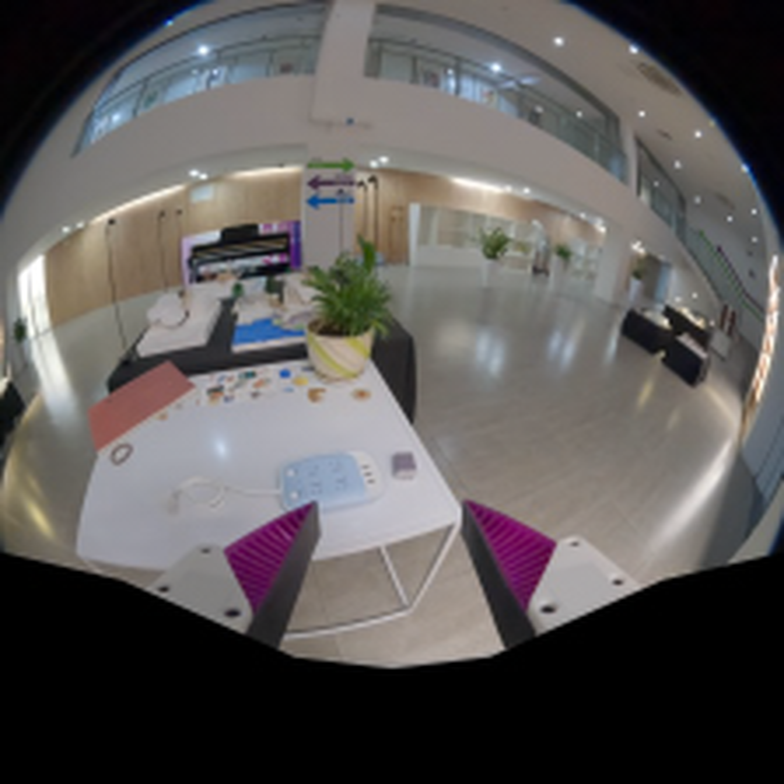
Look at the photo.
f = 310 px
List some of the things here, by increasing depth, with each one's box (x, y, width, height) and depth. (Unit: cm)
1. blue power strip: [280, 452, 102, 59]; 51.2 cm
2. potted green plant: [304, 238, 88, 144]; 69.6 cm
3. blue folder: [231, 318, 73, 28]; 106.8 cm
4. potted green plant: [476, 228, 35, 59]; 477.3 cm
5. potted green plant: [553, 242, 21, 28]; 537.8 cm

